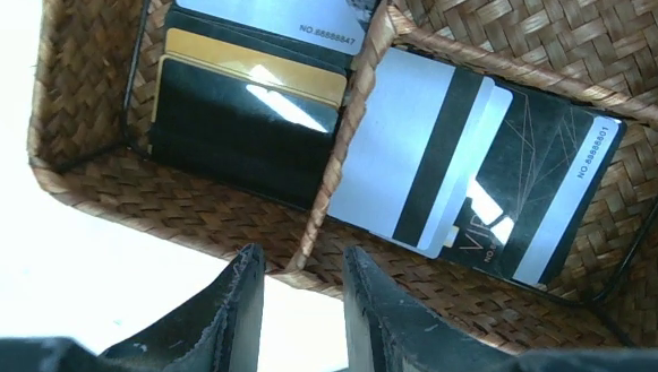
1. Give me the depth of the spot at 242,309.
9.7 cm
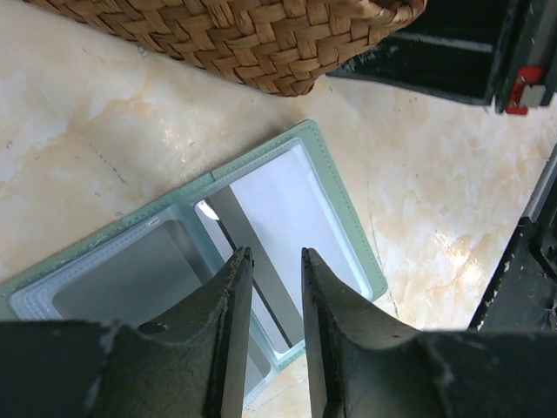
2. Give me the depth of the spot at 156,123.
16.7 cm
